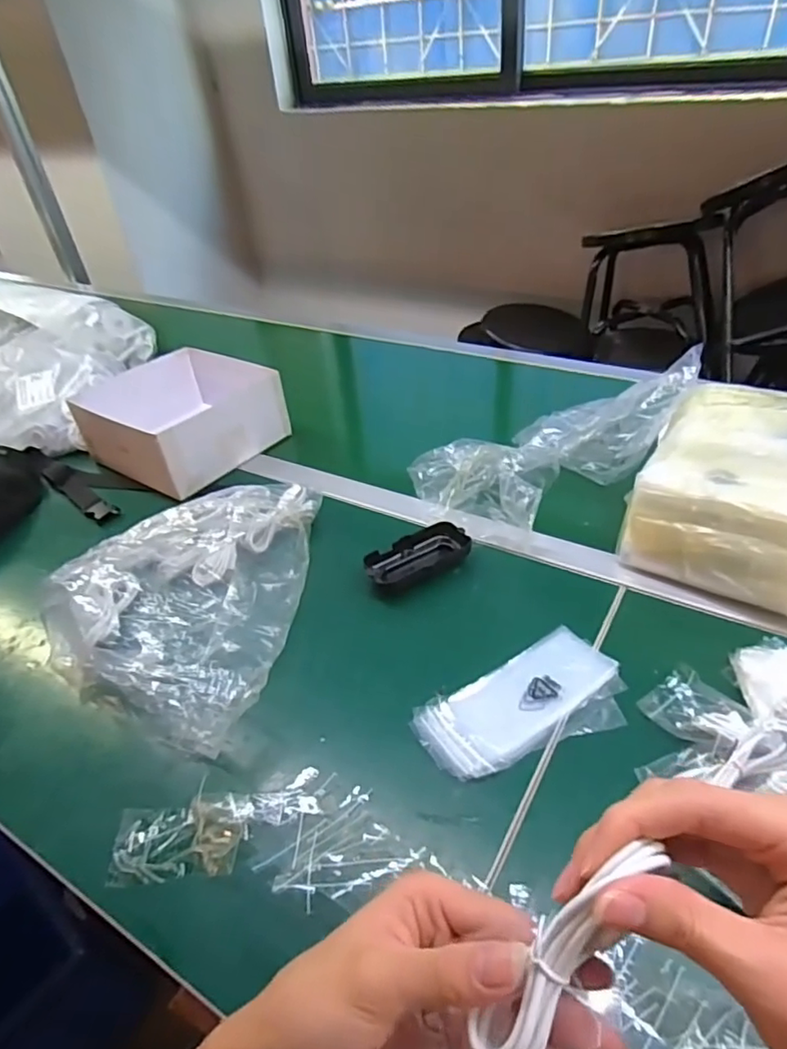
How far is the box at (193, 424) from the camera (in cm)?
81.3
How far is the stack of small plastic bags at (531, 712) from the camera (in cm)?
48.5
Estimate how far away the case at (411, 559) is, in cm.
62.0
